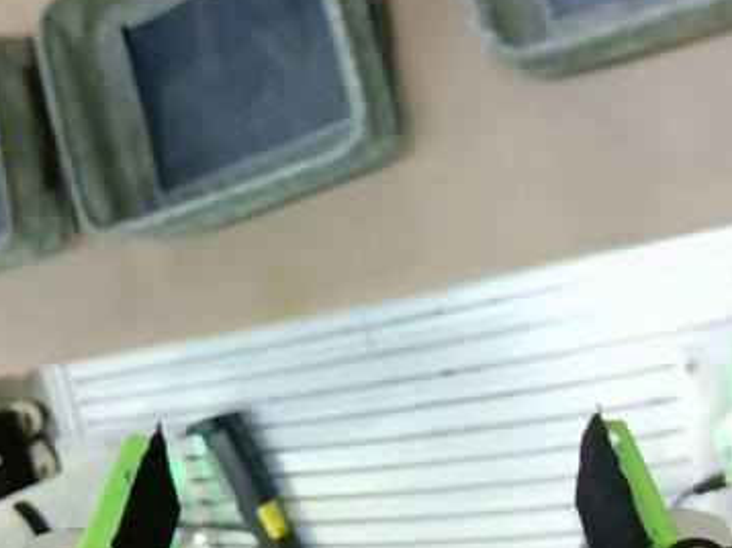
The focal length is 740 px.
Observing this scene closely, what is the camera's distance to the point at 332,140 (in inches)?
22.57

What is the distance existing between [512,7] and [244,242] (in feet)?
0.975

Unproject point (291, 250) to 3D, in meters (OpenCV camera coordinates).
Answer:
(-0.061, -0.019, 0.613)

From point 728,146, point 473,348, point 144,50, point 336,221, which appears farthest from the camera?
point 473,348

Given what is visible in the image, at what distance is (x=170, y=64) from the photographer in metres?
0.631

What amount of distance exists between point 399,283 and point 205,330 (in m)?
0.199

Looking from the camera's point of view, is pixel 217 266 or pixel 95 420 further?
pixel 95 420

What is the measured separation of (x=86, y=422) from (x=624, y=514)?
3.210 ft

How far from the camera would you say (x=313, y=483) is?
32.13 inches

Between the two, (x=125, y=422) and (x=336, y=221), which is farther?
(x=125, y=422)

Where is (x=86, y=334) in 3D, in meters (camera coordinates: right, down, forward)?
(-0.287, 0.064, 0.738)

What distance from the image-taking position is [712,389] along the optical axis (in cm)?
61.0

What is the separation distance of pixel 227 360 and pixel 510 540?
1.217ft

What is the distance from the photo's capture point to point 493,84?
20.33 inches

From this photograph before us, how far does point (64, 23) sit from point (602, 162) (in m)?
0.473

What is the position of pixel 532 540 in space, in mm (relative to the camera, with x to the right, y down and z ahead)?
(169, 267, 711)

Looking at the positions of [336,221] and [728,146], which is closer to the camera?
[728,146]

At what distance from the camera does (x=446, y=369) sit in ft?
2.382

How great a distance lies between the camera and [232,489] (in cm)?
82.5

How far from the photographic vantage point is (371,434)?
0.775 metres

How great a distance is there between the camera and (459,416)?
0.726 m

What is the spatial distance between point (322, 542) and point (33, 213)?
1.571ft

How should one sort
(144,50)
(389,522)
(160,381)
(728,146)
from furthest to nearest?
(160,381), (389,522), (144,50), (728,146)
